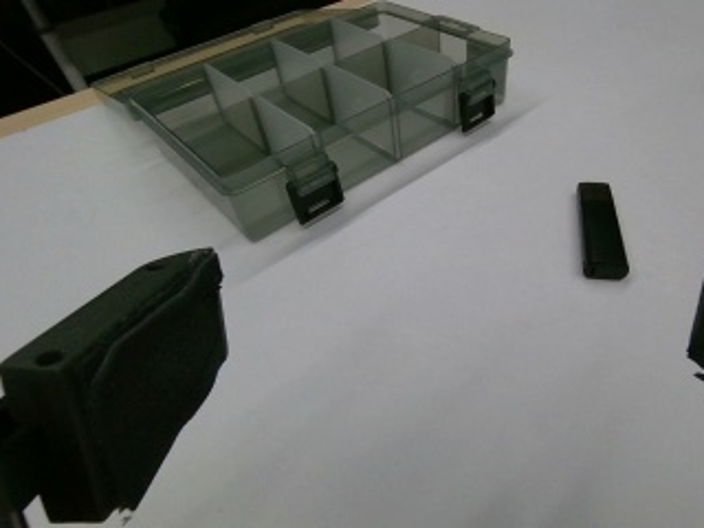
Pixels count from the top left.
the bar near x=601, y=232 width (real) ... 0.017 meters.
camera range to the bar near x=601, y=232 ... 0.216 meters.
